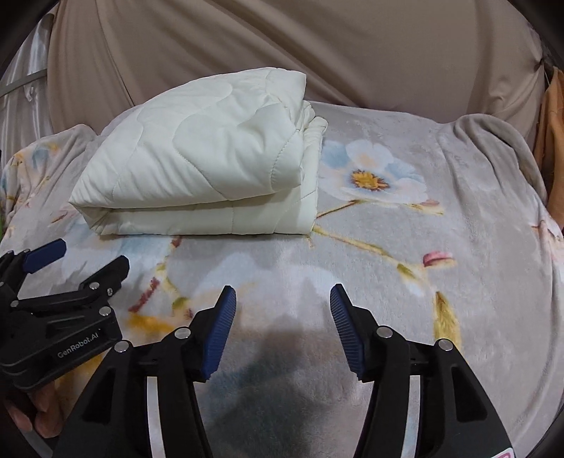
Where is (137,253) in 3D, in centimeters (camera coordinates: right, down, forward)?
(-14.3, 1.4, 18.2)

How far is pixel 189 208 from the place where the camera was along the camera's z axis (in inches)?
6.93

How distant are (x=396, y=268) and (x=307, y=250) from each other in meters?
0.081

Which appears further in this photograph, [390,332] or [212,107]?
[212,107]

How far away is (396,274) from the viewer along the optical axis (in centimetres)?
16.7

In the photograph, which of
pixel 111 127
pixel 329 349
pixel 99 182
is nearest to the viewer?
pixel 329 349

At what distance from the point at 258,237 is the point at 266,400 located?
13.4 cm

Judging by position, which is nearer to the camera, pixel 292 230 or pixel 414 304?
pixel 414 304

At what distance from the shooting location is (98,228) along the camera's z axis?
0.588ft

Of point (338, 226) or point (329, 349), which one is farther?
point (338, 226)

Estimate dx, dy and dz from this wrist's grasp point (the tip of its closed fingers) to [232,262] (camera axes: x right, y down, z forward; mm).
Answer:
(-42, -17, 43)

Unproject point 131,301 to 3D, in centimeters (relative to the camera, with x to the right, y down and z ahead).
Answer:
(-12.4, 5.2, 14.3)

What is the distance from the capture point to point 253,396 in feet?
0.331

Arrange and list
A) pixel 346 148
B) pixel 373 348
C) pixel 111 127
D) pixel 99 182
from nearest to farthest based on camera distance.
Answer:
pixel 373 348, pixel 99 182, pixel 346 148, pixel 111 127

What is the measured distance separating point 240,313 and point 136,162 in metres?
0.142

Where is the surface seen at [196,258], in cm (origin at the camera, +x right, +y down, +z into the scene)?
(-7.4, 1.7, 17.7)

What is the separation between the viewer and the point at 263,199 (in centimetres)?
17.7

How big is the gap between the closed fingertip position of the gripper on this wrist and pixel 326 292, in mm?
40

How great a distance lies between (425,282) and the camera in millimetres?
160

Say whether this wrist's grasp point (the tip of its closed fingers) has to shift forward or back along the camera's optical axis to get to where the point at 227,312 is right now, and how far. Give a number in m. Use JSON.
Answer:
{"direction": "back", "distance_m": 0.029}

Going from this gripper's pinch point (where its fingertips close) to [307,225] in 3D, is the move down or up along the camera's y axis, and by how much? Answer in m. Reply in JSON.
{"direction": "up", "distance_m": 0.048}

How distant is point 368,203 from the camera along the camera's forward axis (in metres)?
0.229

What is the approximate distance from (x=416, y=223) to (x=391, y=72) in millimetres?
422

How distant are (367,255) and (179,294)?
0.522ft

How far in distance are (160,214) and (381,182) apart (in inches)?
10.22

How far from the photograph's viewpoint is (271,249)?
0.182m

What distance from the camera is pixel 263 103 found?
0.512ft
